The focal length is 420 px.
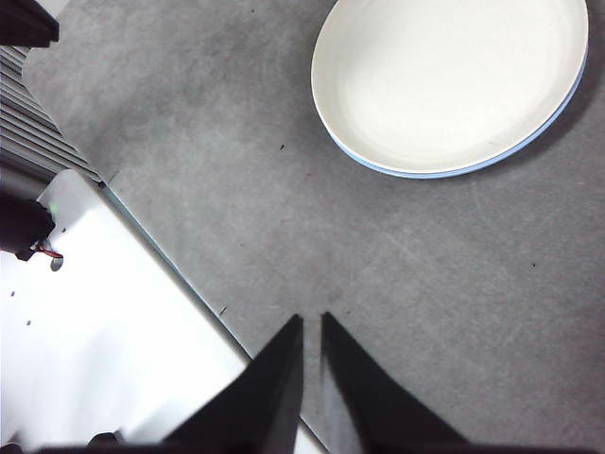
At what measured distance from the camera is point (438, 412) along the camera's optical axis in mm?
279

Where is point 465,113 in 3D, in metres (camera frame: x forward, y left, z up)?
(0.325, -0.118, 0.086)

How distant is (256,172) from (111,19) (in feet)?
1.170

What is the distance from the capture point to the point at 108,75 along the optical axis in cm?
53.4

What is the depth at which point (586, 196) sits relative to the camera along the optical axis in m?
0.281

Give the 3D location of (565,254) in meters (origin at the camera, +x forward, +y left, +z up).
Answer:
(0.275, -0.164, -0.019)

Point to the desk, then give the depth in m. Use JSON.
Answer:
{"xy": [237, 189], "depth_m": 0.400}

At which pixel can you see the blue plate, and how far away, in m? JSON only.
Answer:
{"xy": [443, 175], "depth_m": 0.303}

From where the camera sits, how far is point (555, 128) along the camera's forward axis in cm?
30.4

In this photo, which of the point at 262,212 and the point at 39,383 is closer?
the point at 262,212

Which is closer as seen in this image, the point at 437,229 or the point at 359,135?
the point at 437,229

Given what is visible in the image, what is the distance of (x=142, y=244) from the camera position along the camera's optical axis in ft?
1.381

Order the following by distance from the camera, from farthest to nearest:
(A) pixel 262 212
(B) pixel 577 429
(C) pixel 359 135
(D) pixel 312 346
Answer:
(A) pixel 262 212 > (C) pixel 359 135 > (D) pixel 312 346 > (B) pixel 577 429

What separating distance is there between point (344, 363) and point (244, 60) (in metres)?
0.418

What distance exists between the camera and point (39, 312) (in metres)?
0.449

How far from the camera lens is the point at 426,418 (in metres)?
0.072

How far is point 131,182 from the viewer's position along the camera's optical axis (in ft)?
1.505

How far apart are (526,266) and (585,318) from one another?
4.5cm

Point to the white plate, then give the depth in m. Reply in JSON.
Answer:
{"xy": [454, 79], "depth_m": 0.338}

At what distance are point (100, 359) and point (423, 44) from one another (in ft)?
1.320
